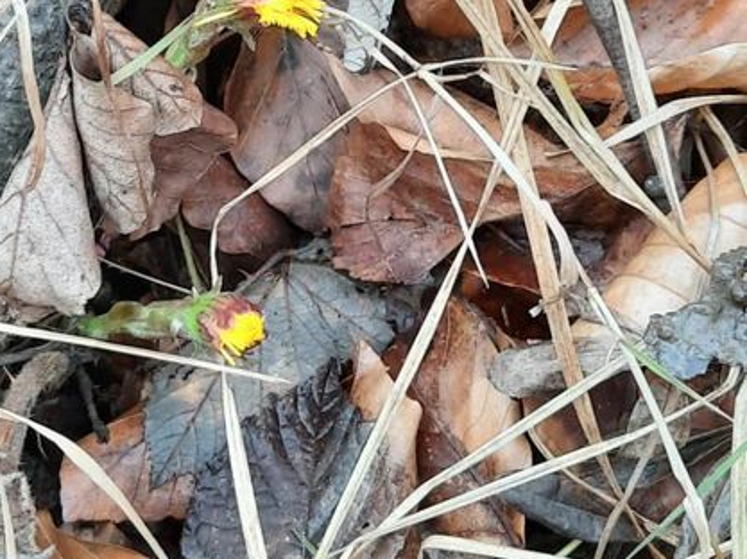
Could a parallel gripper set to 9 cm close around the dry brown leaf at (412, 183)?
Yes
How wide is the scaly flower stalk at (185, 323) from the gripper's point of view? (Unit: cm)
0.7 cm
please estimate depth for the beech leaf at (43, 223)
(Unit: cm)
30.7 cm
